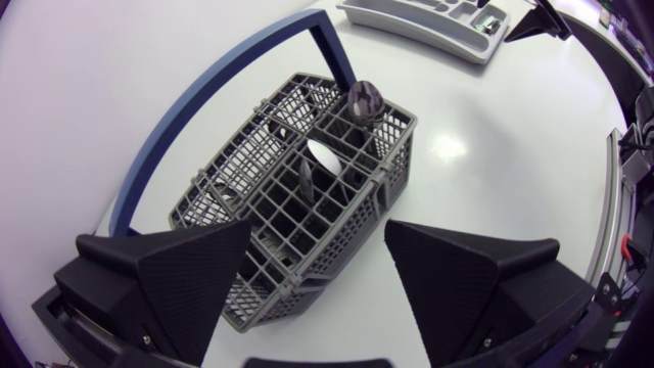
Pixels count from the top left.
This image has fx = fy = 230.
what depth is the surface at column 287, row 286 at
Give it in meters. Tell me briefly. Approximately 0.143 m.
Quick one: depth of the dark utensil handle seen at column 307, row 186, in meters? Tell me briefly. About 0.158 m from the camera.
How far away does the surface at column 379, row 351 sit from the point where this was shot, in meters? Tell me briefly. Estimated at 0.186 m.
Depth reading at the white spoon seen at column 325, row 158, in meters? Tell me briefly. Around 0.164 m.
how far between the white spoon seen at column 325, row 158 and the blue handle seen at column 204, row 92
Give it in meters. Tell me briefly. About 0.092 m.
